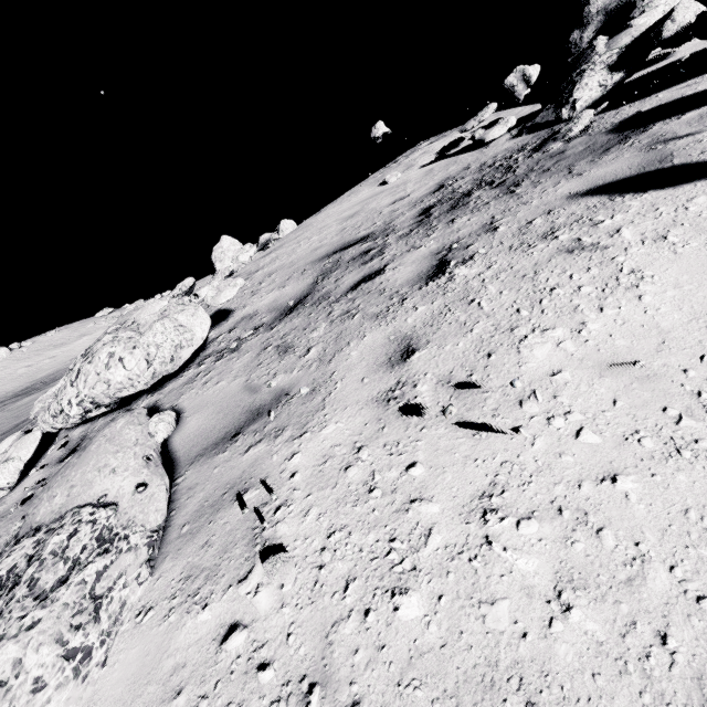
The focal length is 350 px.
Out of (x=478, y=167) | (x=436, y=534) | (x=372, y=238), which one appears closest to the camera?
(x=436, y=534)

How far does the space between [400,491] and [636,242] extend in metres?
2.31

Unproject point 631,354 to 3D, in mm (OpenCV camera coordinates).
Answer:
(1392, 3, 1771)

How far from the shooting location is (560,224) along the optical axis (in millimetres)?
3098

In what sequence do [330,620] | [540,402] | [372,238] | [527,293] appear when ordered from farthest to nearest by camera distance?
[372,238]
[527,293]
[540,402]
[330,620]

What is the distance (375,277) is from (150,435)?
2802 millimetres

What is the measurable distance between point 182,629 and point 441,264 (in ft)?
10.9

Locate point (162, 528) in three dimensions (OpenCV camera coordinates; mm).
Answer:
(-1014, 932, 1882)

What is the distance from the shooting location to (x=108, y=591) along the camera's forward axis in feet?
5.15

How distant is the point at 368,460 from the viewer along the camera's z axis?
1798mm

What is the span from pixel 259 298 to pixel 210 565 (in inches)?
177

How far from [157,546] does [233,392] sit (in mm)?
1667

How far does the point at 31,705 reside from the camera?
4.14ft

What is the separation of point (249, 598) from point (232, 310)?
4824 mm

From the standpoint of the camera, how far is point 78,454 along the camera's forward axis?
2.47m

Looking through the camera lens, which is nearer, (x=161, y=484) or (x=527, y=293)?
(x=161, y=484)

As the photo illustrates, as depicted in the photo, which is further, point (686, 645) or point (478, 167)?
point (478, 167)

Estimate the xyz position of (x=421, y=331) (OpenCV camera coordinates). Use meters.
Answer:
(0.50, -0.16, 2.59)

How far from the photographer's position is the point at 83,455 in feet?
7.86

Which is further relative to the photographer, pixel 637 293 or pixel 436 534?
pixel 637 293

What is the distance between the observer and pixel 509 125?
8.02 meters

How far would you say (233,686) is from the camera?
1.17 metres

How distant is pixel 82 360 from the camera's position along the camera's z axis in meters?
3.50
